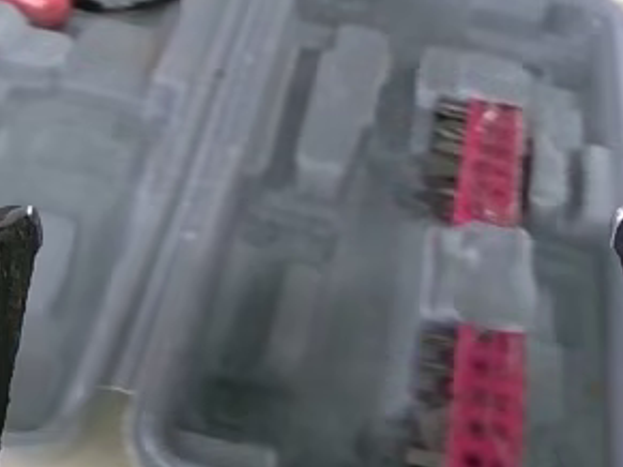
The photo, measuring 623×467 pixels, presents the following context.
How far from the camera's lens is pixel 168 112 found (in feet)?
0.816

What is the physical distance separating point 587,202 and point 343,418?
0.098m

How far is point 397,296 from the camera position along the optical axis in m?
0.226

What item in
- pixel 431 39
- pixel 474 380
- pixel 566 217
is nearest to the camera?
pixel 474 380

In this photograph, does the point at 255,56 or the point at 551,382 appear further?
the point at 255,56

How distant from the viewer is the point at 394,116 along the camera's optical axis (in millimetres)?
261

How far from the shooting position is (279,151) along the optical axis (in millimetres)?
242

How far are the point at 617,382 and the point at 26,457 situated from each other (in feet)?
0.473

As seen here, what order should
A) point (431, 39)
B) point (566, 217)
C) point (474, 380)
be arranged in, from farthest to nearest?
point (431, 39), point (566, 217), point (474, 380)

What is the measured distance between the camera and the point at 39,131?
0.788 ft

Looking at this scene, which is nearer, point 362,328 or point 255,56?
point 362,328

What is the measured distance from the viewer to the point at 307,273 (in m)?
0.224

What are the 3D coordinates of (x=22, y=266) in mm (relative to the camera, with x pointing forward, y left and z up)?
(93, 32, -4)

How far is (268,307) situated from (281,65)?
0.083 metres

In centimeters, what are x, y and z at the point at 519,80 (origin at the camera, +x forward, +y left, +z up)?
(26.5, -6.5, 4.9)

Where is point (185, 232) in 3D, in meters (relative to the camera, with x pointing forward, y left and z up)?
(0.214, 0.032, 0.001)

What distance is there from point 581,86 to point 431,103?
59mm

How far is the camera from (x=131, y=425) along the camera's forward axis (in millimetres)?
180

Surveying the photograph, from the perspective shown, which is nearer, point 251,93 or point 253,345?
point 253,345

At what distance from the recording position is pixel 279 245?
0.742 feet

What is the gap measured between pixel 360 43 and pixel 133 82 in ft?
0.240

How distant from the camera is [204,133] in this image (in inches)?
9.34

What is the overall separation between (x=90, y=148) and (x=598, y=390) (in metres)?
0.152
